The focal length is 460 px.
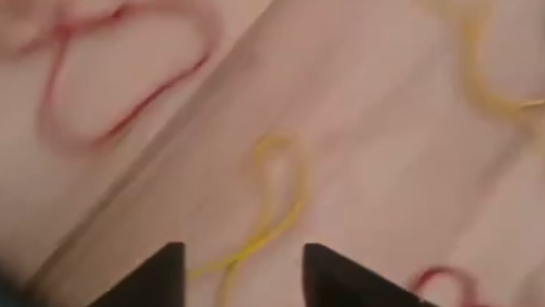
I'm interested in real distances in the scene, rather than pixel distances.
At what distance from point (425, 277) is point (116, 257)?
0.460ft

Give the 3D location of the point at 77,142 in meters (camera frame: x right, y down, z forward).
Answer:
(-0.075, -0.005, 0.171)

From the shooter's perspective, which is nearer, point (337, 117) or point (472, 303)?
point (337, 117)

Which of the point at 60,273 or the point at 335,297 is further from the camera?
the point at 60,273

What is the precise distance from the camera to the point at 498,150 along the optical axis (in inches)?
9.20

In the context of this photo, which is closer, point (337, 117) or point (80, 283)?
point (80, 283)

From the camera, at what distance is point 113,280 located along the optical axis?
0.174m

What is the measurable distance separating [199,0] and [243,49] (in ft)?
0.085

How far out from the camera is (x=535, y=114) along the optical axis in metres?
0.241

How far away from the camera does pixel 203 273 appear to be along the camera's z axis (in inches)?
7.33

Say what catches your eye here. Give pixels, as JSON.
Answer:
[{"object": "yellow band", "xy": [266, 212]}]

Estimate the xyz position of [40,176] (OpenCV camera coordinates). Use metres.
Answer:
(-0.088, 0.008, 0.166)

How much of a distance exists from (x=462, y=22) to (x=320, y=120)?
0.271 ft

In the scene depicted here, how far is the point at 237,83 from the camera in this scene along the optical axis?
0.631 feet

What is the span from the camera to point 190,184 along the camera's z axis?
0.607ft

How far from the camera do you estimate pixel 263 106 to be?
0.196m

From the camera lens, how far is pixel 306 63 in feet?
0.663

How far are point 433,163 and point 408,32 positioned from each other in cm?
6.0
